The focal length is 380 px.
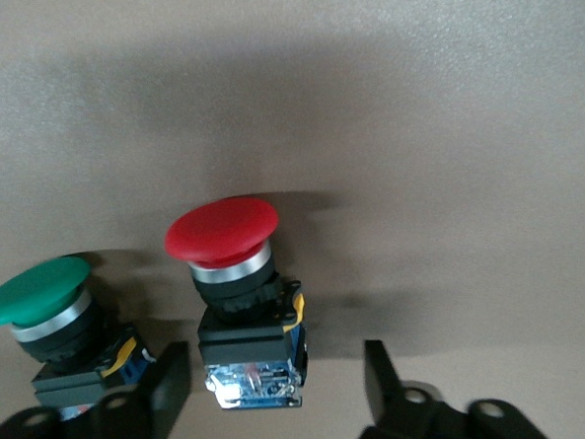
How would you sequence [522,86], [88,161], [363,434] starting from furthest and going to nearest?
1. [88,161]
2. [522,86]
3. [363,434]

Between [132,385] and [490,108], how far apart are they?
7.02 inches

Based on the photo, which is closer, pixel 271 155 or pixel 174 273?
pixel 271 155

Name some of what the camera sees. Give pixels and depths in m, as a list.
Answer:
- green button (52, 323): 0.147 m
- red button (242, 304): 0.137 m

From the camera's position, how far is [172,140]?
0.465ft

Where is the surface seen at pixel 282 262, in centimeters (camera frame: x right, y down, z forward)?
(-0.4, 1.8, 15.8)

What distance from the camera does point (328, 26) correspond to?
4.77 inches

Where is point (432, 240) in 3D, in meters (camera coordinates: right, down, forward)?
(0.054, 0.008, 0.146)

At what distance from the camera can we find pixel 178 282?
6.54 inches

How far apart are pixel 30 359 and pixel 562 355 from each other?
0.815 feet

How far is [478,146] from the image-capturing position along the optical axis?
0.131 meters

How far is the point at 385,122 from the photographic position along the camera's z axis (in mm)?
131

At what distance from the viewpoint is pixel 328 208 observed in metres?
0.146

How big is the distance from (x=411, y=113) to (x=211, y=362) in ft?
0.379

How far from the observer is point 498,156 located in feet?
0.430

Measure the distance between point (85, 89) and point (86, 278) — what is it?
82mm

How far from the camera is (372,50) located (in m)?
0.123

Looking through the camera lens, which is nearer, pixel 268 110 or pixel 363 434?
pixel 363 434
